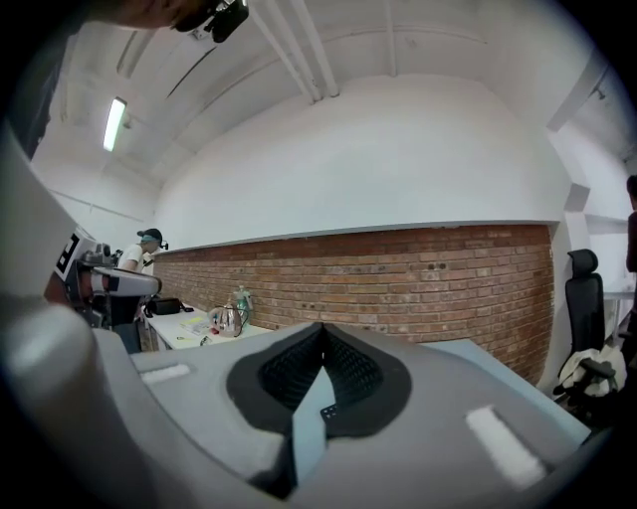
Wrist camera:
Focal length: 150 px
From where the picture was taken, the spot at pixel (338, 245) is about 92.5 centimeters away.
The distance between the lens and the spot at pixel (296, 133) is 105.0 centimeters.
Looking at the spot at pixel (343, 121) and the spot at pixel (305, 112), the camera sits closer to the spot at pixel (343, 121).
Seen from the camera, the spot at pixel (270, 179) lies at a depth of 103.5 centimeters.
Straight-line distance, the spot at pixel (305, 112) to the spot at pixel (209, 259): 168.6 centimeters.
